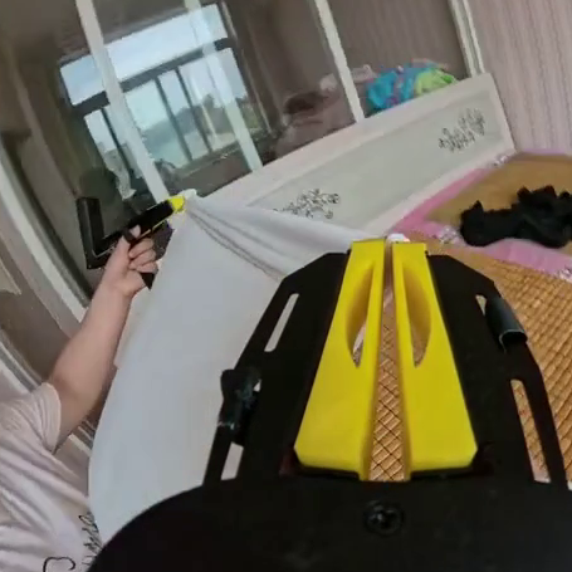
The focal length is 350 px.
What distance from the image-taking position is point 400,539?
4.4 cm

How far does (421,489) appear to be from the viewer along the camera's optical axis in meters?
0.049

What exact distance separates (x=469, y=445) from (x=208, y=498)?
47 millimetres

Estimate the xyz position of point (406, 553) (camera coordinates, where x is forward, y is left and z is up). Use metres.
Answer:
(0.042, -0.014, -0.040)

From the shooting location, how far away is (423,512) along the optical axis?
0.046m

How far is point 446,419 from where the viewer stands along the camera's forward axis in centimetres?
6.2

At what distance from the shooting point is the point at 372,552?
0.044m

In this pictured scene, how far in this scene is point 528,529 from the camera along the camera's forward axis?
3.8cm

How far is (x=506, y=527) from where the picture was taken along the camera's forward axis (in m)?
0.040

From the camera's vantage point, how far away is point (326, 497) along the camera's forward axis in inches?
2.04

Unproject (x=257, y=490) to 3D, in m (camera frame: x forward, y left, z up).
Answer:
(0.055, 0.006, -0.034)

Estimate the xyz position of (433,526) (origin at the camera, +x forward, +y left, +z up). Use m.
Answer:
(0.044, -0.019, -0.037)

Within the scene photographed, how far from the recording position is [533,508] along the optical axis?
4.0cm
